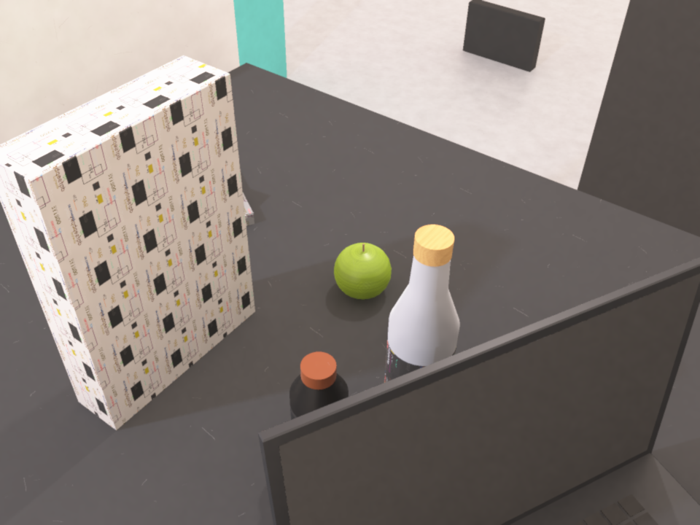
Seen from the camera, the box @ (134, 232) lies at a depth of 593 millimeters.
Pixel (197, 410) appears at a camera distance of 703 millimeters.
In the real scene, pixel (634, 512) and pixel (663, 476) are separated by 51 millimeters, point to point.
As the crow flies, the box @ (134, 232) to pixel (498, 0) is 3696 millimeters.
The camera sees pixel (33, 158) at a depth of 509 millimeters.
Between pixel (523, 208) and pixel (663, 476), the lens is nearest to pixel (663, 476).
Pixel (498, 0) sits 3871 millimeters from the camera.
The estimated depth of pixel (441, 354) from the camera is 595 millimeters.
